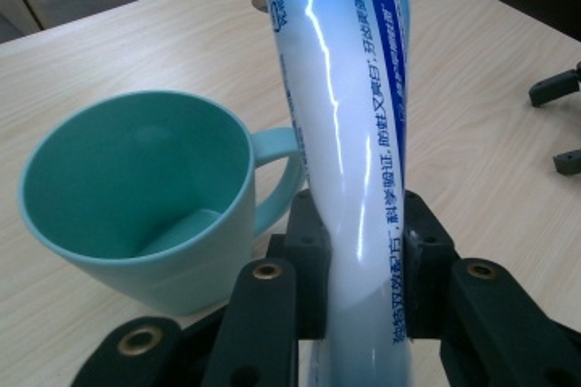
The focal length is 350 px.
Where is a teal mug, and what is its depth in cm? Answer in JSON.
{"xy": [139, 200], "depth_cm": 19.7}
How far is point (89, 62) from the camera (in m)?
0.31
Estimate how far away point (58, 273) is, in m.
0.21
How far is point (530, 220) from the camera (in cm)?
27.0
